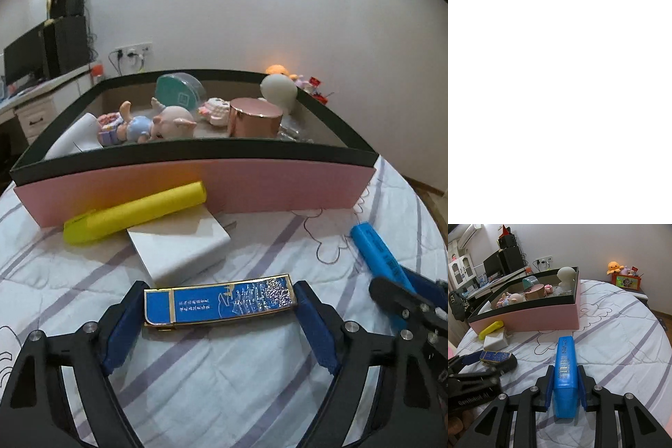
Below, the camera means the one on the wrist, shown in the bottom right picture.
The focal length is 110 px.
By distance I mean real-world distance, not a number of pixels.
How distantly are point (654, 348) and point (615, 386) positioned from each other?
8.8 cm

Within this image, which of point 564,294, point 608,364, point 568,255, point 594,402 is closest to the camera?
point 594,402

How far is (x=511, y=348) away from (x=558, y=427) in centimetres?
14.4

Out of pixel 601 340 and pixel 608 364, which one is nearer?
pixel 608 364

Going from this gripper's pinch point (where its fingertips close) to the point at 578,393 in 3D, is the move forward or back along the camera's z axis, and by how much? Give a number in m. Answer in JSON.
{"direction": "back", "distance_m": 0.036}

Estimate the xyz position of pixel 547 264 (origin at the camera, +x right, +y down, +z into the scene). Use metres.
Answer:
(-0.180, -0.949, 1.178)

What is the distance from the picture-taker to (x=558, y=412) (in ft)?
0.266

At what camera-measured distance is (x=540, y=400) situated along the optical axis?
6.4 cm

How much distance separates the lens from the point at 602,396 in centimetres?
6.0

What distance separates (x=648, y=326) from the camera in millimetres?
137

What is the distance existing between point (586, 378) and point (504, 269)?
4.853 ft

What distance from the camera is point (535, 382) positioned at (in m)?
0.119

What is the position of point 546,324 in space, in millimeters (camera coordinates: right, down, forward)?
(-23, -18, 173)

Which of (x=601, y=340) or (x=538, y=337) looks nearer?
(x=601, y=340)

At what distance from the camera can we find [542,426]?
7.8cm

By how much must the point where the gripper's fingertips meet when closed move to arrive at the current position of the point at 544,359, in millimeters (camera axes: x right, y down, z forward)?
(-28, -13, 14)

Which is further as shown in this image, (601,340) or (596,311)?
(596,311)

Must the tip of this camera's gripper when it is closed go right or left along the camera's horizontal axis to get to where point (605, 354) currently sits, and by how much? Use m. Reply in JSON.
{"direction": "right", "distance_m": 0.050}

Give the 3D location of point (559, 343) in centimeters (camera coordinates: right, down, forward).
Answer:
(0.0, 1.0, 13.7)

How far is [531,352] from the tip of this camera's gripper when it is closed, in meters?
0.060

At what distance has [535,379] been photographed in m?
0.121

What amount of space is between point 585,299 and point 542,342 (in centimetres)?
14.2

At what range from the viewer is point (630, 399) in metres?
0.051

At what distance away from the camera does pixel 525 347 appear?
0.538 ft

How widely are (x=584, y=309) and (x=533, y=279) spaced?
0.660 feet

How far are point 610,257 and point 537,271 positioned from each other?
98.9cm

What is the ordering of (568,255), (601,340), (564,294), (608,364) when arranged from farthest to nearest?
(568,255) → (564,294) → (601,340) → (608,364)
